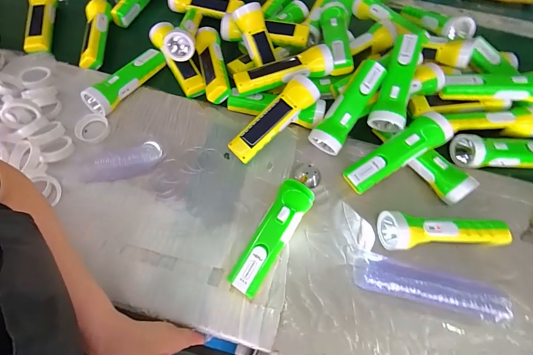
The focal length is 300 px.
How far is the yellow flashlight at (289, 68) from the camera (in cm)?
51.3
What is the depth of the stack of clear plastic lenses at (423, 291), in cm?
37.9
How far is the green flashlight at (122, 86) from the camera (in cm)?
53.4
